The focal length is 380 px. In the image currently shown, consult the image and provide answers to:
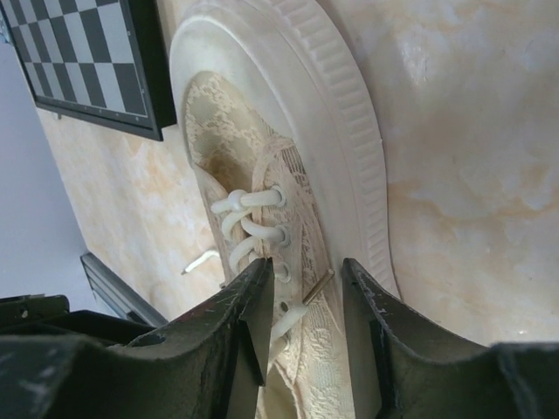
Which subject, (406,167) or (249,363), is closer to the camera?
(249,363)

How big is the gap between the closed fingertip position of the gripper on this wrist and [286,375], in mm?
56

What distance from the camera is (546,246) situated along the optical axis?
0.408 ft

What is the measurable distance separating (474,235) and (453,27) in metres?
0.077

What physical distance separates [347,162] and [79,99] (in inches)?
12.60

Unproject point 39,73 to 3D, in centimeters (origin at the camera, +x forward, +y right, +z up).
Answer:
(42.9, -25.6, 14.6)

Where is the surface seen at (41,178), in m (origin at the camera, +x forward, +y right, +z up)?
(0.673, -0.399, 0.052)

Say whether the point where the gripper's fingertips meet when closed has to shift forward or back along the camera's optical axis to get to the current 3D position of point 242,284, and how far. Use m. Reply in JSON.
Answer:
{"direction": "back", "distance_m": 0.039}

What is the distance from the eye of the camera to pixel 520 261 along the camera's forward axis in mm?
133

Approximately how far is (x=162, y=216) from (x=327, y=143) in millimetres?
280

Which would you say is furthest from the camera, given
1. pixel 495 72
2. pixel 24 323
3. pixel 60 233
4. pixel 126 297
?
pixel 60 233

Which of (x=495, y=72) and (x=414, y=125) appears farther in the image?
(x=414, y=125)

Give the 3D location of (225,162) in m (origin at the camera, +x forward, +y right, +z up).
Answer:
(0.188, -0.026, 0.023)

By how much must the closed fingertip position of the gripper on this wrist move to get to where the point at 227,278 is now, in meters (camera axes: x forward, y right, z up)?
(0.044, -0.036, -0.013)

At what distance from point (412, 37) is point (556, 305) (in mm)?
112

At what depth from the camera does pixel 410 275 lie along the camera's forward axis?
0.175 meters

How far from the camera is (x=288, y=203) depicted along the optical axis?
14.5 cm

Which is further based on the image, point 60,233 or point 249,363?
point 60,233

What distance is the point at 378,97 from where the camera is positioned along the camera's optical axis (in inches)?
6.08

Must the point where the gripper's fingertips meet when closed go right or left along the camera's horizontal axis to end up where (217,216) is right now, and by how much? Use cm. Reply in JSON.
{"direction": "left", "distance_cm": 4.0}

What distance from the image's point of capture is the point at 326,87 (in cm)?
13.7

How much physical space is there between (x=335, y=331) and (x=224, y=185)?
0.295 ft

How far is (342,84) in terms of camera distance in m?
0.142

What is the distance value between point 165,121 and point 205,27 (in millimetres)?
140

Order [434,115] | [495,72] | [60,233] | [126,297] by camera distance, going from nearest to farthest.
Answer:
1. [495,72]
2. [434,115]
3. [126,297]
4. [60,233]

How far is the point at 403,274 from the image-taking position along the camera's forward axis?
0.585ft

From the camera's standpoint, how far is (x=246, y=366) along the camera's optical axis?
0.078 meters
